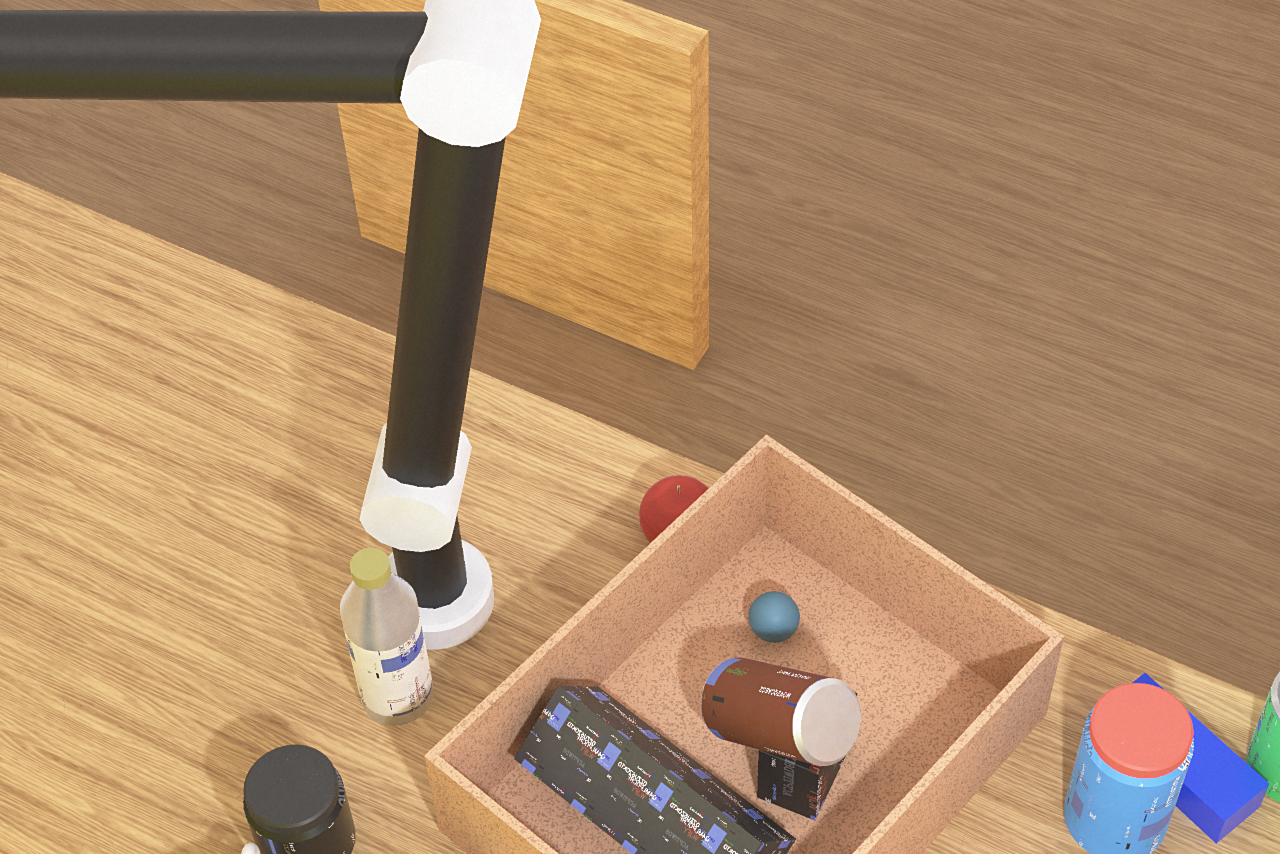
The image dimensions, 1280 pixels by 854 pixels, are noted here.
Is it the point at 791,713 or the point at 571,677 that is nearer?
the point at 791,713

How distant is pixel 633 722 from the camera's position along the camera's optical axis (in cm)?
179.0

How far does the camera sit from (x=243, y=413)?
2066mm

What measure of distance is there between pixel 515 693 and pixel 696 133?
126.6 centimetres

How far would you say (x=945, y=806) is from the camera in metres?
1.759

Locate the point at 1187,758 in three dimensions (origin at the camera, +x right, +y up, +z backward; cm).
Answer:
(40.4, -24.5, -168.2)

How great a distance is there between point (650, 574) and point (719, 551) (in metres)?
0.106

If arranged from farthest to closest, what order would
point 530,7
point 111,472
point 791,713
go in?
point 111,472 → point 791,713 → point 530,7

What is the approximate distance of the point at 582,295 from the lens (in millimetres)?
3231

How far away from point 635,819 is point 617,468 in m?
0.391

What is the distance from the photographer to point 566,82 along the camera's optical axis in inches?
114.25

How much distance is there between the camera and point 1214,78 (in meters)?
3.565

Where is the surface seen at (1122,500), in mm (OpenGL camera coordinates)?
(653, -99, -3080)

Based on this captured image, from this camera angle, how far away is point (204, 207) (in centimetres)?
345.2

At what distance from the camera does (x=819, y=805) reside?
5.877 feet

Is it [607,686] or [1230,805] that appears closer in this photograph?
[1230,805]

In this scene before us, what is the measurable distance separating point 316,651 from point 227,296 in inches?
16.22
